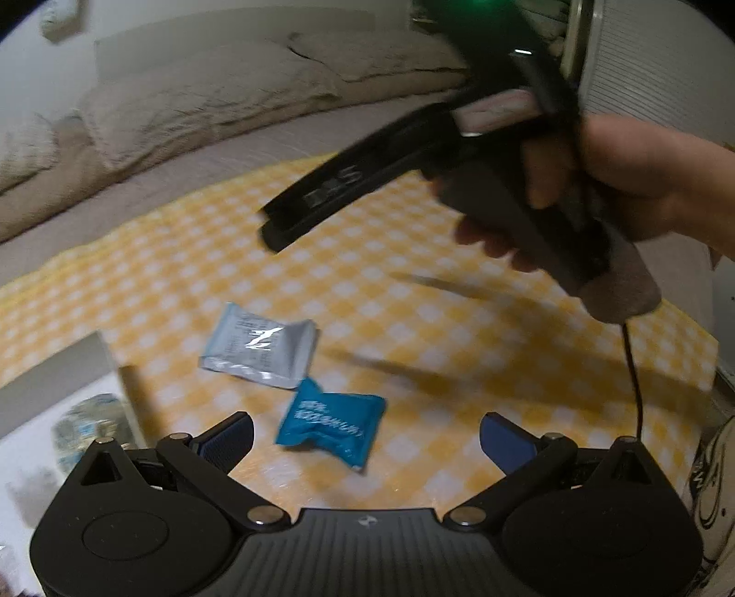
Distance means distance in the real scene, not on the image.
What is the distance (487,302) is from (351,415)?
19.2cm

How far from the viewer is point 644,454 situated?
0.069 meters

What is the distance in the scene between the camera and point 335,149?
0.635 meters

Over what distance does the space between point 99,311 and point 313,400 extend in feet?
0.975

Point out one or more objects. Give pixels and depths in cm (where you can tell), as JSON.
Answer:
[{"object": "yellow-and-white checked cloth", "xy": [483, 331], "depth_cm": 30.8}, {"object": "silvery pale-blue foil packet", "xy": [258, 348], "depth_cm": 27.2}, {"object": "white shallow cardboard box", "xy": [55, 368]}]

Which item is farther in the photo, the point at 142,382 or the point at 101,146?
the point at 101,146

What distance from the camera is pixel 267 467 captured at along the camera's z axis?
8.51 inches

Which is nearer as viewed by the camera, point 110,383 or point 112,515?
point 112,515

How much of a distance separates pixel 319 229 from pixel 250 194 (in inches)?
6.48

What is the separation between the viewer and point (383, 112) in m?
0.876

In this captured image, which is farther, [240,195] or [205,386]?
[240,195]

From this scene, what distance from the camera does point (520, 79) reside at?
9.1 cm

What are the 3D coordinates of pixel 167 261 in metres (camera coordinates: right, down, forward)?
(-0.252, -0.094, 0.377)

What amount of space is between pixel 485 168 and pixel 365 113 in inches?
37.42

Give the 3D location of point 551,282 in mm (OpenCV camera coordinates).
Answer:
(223, -62, 366)

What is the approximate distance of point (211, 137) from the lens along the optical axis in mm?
692

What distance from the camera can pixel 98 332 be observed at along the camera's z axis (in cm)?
23.4

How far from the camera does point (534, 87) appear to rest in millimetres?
89
